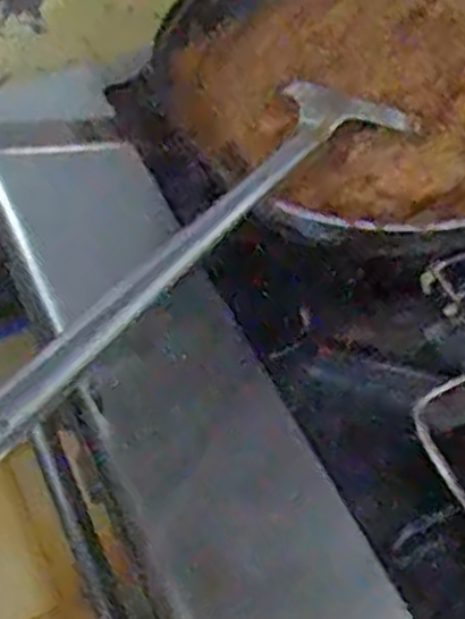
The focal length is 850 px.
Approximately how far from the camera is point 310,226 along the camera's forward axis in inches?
18.48

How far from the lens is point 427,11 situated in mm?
605

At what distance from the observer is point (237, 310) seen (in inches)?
18.81

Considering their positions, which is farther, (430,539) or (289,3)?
(289,3)

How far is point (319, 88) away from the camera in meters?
0.550

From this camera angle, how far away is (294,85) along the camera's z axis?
0.547m

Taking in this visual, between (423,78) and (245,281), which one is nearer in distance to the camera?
(245,281)

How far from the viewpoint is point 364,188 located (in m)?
0.520

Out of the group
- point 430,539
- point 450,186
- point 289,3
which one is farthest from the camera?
point 289,3

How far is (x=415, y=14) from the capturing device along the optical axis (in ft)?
1.987

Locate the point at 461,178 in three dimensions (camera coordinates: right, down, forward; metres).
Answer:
(0.144, -0.082, 0.538)

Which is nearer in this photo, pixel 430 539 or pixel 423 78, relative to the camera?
pixel 430 539

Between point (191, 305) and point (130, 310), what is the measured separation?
66 millimetres

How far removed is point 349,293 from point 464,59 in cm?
19.4

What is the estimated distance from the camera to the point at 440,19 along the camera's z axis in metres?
0.601

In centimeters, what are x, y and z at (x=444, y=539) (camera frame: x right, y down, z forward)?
(10.9, 11.9, 43.3)

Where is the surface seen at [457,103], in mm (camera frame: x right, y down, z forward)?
(147, -134, 562)

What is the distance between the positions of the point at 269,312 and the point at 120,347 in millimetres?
90

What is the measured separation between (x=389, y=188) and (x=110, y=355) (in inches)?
7.99

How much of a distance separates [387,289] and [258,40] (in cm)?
20.7

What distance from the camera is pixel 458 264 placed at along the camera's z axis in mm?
525

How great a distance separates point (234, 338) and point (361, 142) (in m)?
0.148

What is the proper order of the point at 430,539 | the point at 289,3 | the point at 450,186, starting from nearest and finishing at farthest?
1. the point at 430,539
2. the point at 450,186
3. the point at 289,3
